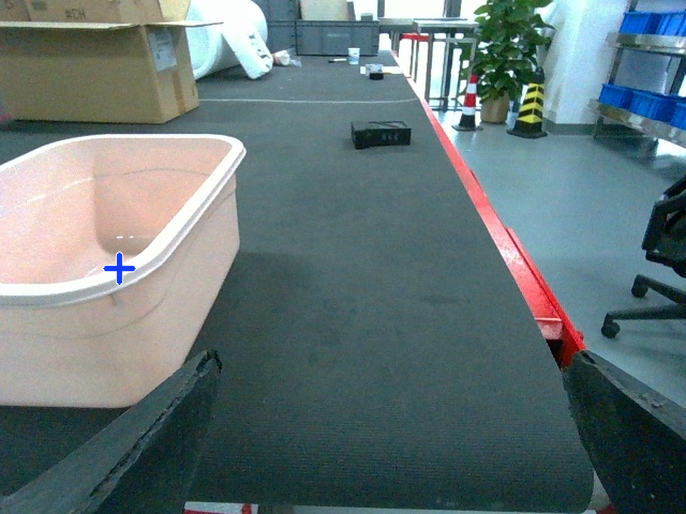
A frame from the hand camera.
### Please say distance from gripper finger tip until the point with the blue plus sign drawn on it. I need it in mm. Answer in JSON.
{"estimate_mm": 225}

